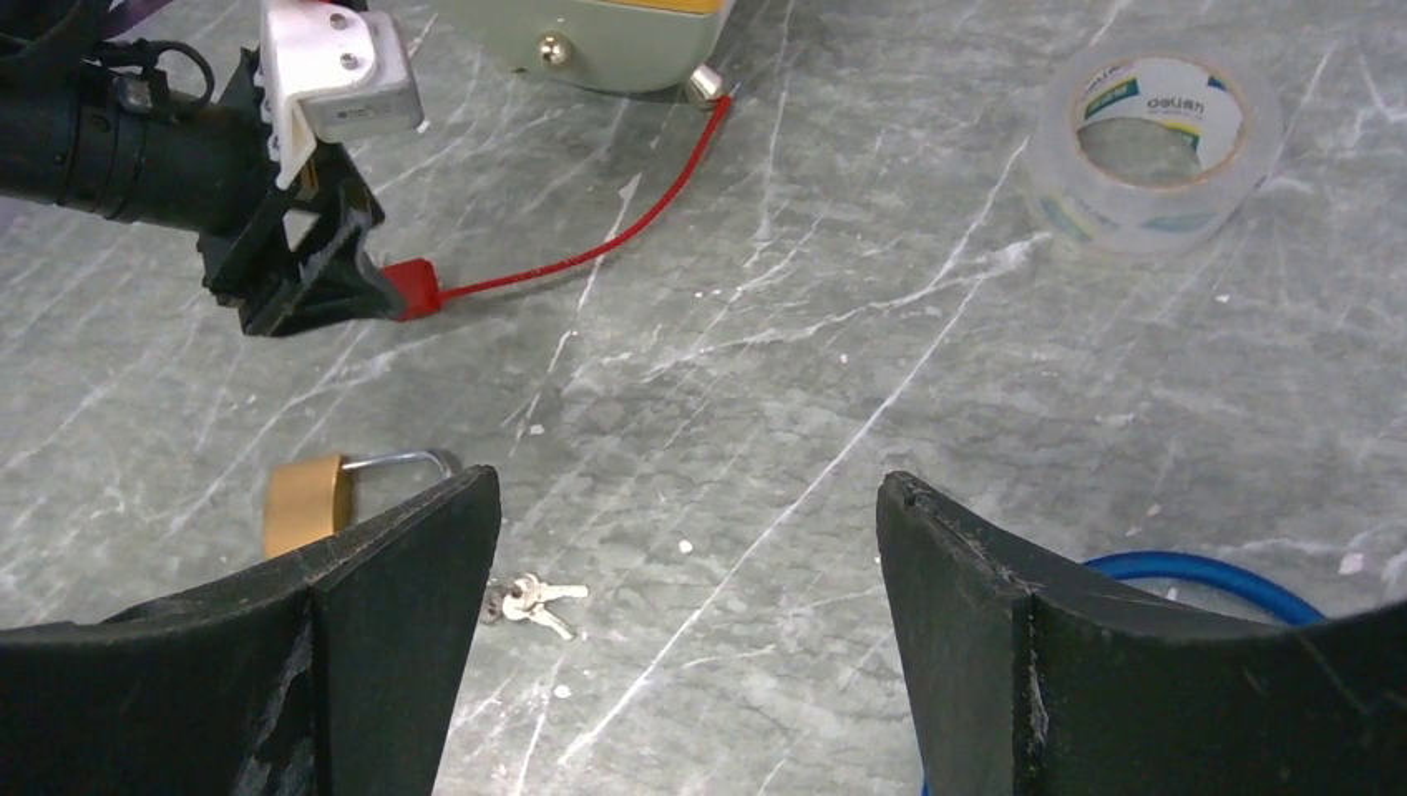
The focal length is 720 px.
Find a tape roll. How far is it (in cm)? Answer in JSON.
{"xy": [1180, 83], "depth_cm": 37.1}
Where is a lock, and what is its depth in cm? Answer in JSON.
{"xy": [309, 485], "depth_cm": 41.5}
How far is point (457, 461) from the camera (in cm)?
41.9
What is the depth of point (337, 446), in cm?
44.0
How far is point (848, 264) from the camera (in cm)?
41.0
